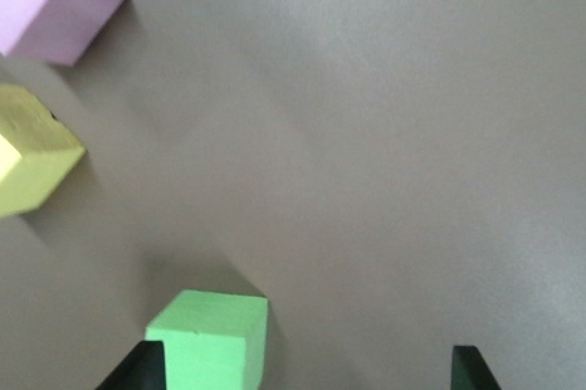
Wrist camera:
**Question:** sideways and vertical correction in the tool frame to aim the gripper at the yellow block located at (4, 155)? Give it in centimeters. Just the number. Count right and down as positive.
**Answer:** [-17.8, -7.0]

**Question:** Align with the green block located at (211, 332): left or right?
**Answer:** left

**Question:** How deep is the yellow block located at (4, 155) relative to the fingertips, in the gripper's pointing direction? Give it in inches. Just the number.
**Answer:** 4.4

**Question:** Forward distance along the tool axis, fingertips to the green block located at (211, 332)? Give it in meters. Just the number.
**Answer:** 0.114

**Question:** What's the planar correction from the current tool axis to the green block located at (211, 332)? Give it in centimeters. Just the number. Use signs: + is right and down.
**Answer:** [-6.4, 3.2]

